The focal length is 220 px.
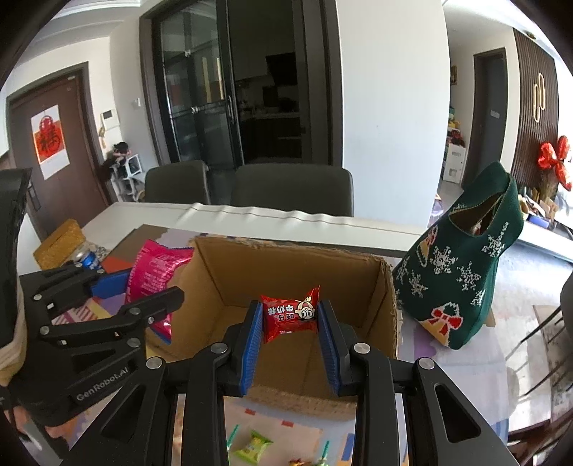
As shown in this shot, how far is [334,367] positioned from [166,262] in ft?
0.428

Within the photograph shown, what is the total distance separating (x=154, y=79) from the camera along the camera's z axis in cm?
116.4

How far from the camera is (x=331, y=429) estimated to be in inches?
7.65

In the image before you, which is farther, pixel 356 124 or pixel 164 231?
pixel 356 124

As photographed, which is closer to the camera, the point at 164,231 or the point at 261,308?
the point at 261,308

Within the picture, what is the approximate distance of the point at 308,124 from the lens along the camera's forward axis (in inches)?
52.53

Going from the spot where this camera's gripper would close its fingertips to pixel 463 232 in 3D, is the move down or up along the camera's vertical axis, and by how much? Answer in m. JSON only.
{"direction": "up", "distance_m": 0.052}

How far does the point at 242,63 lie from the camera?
252.5 centimetres

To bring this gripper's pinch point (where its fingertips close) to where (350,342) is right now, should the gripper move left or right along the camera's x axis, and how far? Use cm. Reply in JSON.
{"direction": "right", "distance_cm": 2.4}

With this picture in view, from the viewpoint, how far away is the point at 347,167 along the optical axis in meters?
1.190

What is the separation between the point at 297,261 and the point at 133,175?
6.913ft

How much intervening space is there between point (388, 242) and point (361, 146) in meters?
0.839

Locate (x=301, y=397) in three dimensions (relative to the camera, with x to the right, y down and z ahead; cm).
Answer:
(0.7, 9.7, 11.8)

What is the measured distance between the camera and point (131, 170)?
1.577 metres

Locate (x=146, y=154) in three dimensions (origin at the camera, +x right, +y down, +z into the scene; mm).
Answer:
(-1300, -837, 1571)

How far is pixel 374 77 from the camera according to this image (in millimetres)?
816

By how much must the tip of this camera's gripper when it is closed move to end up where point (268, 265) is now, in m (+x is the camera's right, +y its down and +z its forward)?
(-0.026, -0.015, 0.124)

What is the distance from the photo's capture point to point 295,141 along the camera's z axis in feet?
9.878

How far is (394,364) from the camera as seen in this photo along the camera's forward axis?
7.1 centimetres

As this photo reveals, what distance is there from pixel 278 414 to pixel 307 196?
1.705ft

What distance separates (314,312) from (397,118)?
1.205m

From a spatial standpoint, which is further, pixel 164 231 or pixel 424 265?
pixel 164 231

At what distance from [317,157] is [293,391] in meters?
1.434

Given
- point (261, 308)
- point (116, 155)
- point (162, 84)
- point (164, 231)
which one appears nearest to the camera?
point (261, 308)

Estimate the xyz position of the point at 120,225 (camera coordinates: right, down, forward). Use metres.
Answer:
(-0.634, -0.080, 0.647)

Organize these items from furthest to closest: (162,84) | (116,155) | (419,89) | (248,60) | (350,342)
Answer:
(248,60) → (116,155) → (162,84) → (419,89) → (350,342)

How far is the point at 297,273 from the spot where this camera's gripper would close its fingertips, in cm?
12.1
